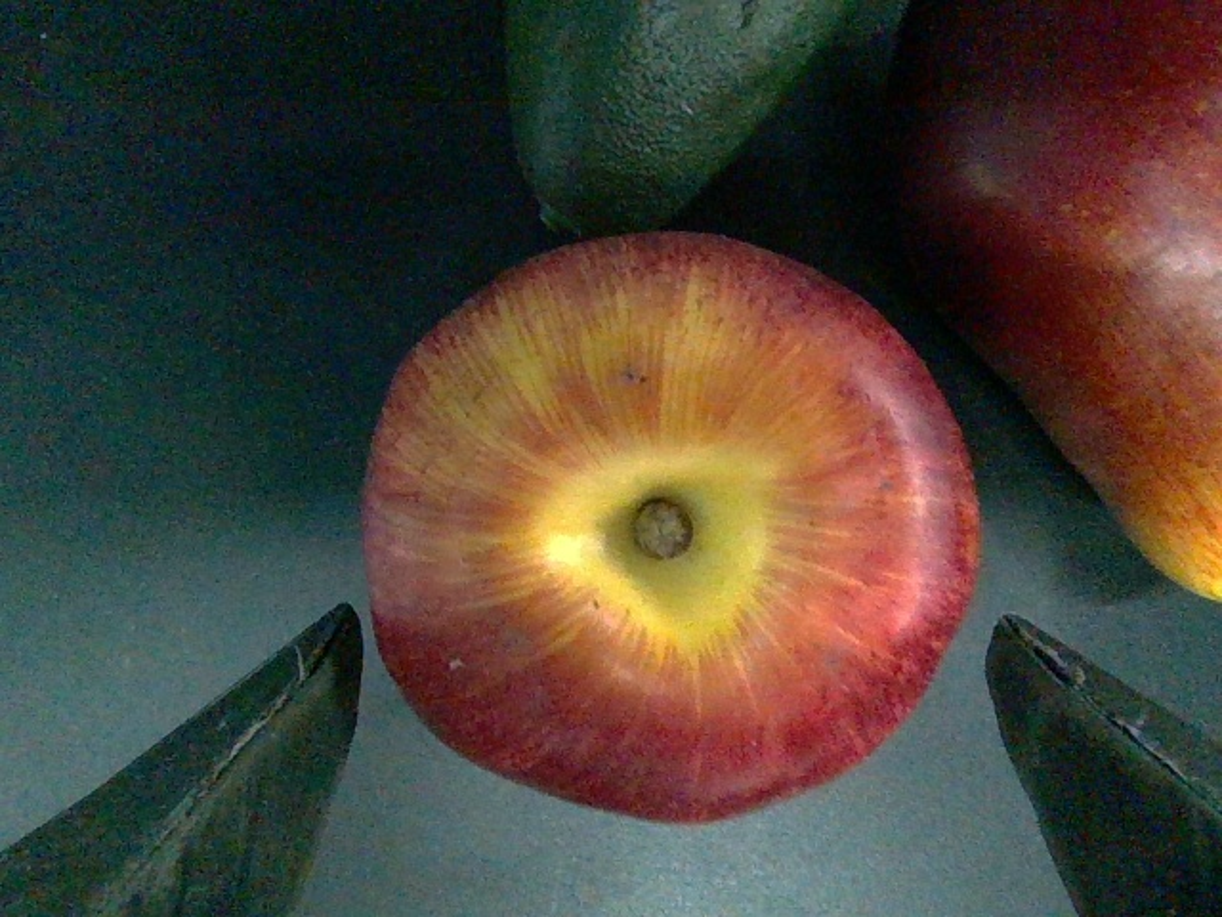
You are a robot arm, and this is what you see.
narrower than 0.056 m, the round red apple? Nope.
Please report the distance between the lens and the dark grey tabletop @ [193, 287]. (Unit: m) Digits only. 0.137
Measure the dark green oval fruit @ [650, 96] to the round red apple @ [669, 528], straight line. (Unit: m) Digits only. 0.061
